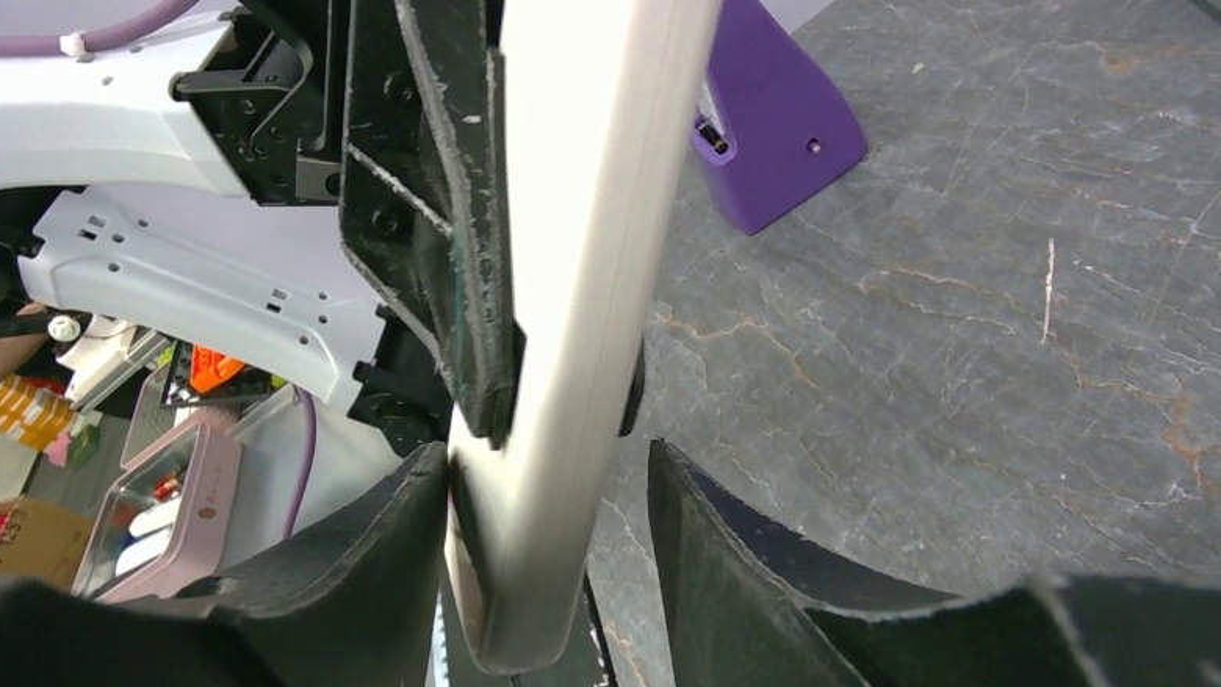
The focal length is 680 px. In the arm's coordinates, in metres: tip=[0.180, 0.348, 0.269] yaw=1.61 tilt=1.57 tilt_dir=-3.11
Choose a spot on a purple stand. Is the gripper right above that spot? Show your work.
Purple stand: at (789, 144)
Spot straight below the gripper: (547, 455)
Gap right in the image ≈ 0.068 m
Gap up in the image ≈ 0.342 m
Image right, in the arm's axes = (cos(yaw), sin(yaw)) = (cos(1.61), sin(1.61)) = (-0.039, 0.999)
Image up, in the arm's axes = (-sin(yaw), cos(yaw)) = (-0.999, -0.039)
Move = gap right · image right + gap up · image up = 0.068 · (-0.039, 0.999) + 0.342 · (-0.999, -0.039) = (-0.344, 0.055) m
New position = tip + move = (0.180, 0.348) + (-0.344, 0.055) = (-0.164, 0.403) m
Length of the move = √((-0.344)² + 0.055²) = 0.348 m
Lined up (within 0.02 m)? 0.348 ≥ 0.02, so no
